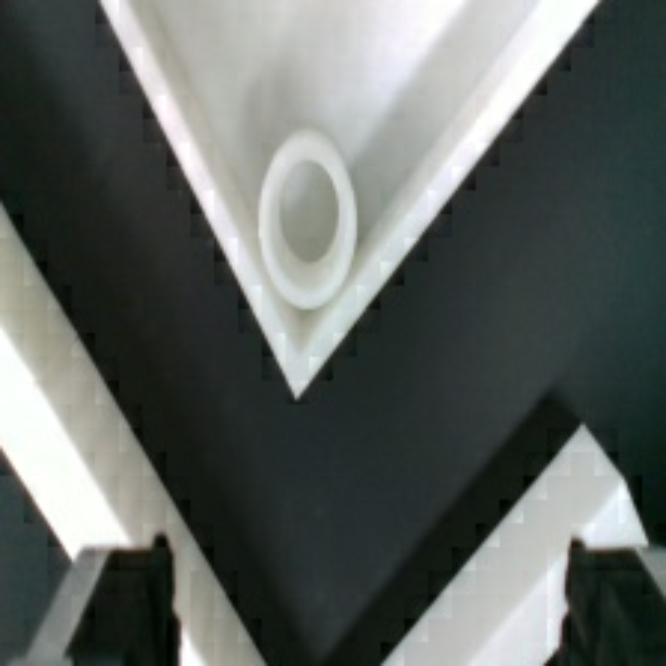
Operator: How far off is the spot at [200, 631] from whoever took this picture?
Robot: 18.0 cm
Operator: is the camera less than 50 cm away from the spot at [221, 533]
Robot: yes
Operator: Quick check: how far is the round socket at [307, 224] from the spot at [459, 167]?
Robot: 5.7 cm
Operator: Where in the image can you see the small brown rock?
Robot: no small brown rock visible
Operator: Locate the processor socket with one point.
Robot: processor socket not found
